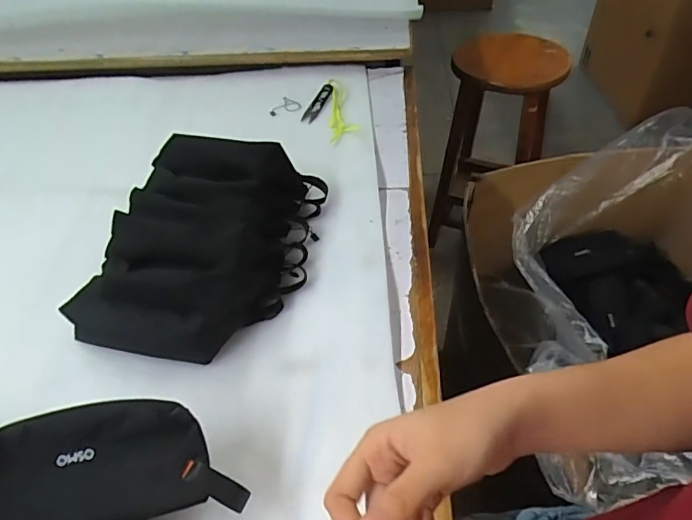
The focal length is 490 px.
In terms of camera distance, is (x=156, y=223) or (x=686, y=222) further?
(x=686, y=222)

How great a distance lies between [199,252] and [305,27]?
1.916ft

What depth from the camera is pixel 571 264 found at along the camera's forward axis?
1.073 metres

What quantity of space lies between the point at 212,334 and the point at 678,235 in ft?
3.386

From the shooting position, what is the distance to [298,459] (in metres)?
0.422

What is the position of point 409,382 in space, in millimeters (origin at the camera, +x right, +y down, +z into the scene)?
(59, 114, 460)

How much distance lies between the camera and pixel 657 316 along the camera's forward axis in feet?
3.136

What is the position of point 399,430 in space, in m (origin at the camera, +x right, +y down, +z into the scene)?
(0.031, 0.098, 0.282)

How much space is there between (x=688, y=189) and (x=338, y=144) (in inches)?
29.52

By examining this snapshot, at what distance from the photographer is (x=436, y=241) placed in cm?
163.1

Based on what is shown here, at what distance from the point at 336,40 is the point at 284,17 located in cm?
10.5

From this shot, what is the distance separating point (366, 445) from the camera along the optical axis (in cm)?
28.6

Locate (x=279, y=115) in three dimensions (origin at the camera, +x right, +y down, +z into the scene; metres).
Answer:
(-0.105, -0.226, 0.772)

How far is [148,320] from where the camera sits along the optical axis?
48.0 cm

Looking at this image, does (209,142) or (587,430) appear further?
(209,142)

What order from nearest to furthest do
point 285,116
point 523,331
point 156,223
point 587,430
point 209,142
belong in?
point 587,430 < point 156,223 < point 209,142 < point 285,116 < point 523,331

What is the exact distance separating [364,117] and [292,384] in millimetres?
460

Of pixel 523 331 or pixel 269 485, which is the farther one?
pixel 523 331

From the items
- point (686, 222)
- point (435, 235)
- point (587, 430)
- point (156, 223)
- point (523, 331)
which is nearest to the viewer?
point (587, 430)

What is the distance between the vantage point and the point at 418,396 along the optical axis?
45.0 cm

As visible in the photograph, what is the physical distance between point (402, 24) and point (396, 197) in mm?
417

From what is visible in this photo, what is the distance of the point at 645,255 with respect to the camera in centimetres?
109.0

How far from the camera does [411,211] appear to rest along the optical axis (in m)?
0.621
